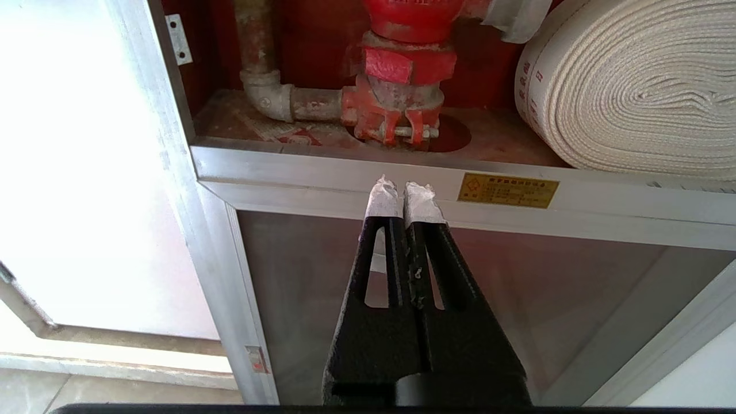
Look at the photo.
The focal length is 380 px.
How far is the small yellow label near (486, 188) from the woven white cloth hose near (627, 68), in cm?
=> around 16.5 cm
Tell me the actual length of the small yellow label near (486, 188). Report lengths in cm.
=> around 9.4 cm
